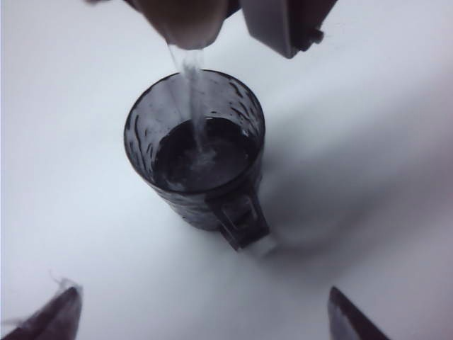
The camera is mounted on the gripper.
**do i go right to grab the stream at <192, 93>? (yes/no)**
No.

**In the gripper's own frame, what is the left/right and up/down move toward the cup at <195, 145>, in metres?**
The gripper should go 0.021 metres left and 0.022 metres down.

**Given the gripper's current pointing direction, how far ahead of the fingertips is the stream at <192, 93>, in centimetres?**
Looks like 13.2 centimetres.

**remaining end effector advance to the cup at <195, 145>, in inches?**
6.2 inches.

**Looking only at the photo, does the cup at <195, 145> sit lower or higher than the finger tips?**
The cup at <195, 145> is higher in the photo.

